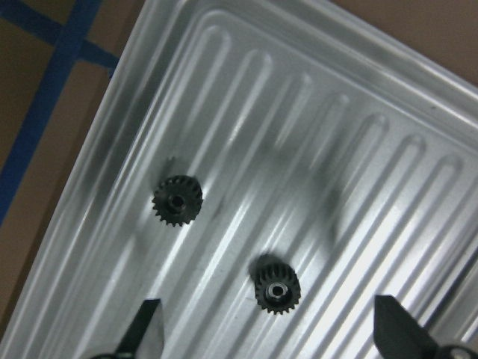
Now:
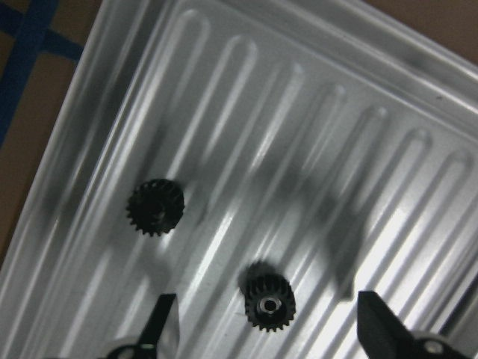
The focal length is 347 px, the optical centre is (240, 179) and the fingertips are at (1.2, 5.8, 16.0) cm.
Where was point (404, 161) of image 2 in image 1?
[401, 163]
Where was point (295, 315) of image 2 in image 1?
[300, 299]
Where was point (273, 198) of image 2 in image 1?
[282, 195]
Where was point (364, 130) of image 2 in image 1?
[366, 135]
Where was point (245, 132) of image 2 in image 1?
[259, 135]
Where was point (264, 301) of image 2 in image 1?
[272, 287]
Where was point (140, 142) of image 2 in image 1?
[164, 142]
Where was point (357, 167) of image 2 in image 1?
[358, 168]
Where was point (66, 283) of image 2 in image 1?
[93, 267]
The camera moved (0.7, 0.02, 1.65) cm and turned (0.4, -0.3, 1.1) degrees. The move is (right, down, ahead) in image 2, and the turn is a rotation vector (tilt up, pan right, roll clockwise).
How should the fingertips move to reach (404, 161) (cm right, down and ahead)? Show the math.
In image 1: (401, 163)
Lens distortion: small
Corrected for the turn = (401, 163) rotated by (-0.4, 0.3, -1.1) degrees = (403, 162)
Shift in x = 403 - 404 = -1 px, too small to triangulate
Estimated depth ≈ 14.4 cm
Right of the camera = (x - centre x) * depth / focal length = (404 - 240) * 14.4 / 347 = 6.8 cm
Down from the camera = (y - centre y) * depth / focal length = (161 - 179) * 14.4 / 347 = -0.7 cm
From the fingertips = (right, down, depth) - fingertips = (6.8, -0.7, 14.4) - (1.2, 5.8, 16.0) = (5.6, -6.5, -1.6) cm
Between the fingers? no
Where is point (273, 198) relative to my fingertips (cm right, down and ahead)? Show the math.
In image 1: (282, 195)
Lens distortion: small
Corrected for the turn = (282, 195) rotated by (-0.4, 0.3, -1.1) degrees = (284, 197)
Shift in x = 284 - 273 = 11 px
Pixels from centre = 284 - 240 = 44 px
Depth = (focal length * move right - pixels from centre * move ahead) / shift = (347 * 0.7 - 44 * 1.65) / 11 = (242.9 - 72.6) / 11 = 170.3 / 11 = 15.5 cm
Right of the camera = (x - centre x) * depth / focal length = (273 - 240) * 15.5 / 347 = 1.5 cm
Down from the camera = (y - centre y) * depth / focal length = (198 - 179) * 15.5 / 347 = 0.8 cm
From the fingertips = (right, down, depth) - fingertips = (1.5, 0.8, 15.5) - (1.2, 5.8, 16.0) = (0.3, -5.0, -0.5) cm
Between the fingers? no
